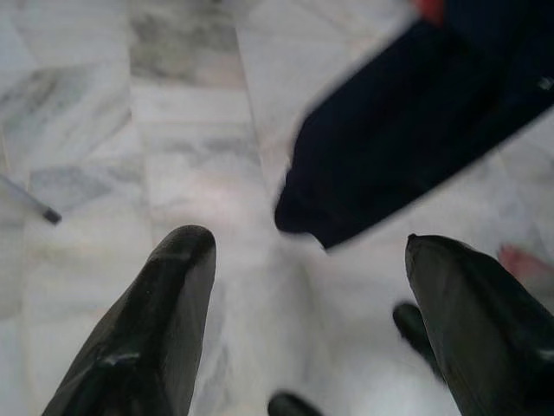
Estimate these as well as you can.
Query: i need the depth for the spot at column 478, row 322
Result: 6.7 centimeters
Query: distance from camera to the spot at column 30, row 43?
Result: 94.2 centimeters
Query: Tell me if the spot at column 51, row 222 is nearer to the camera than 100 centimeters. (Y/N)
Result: Y
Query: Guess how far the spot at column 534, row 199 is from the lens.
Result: 88.2 centimeters
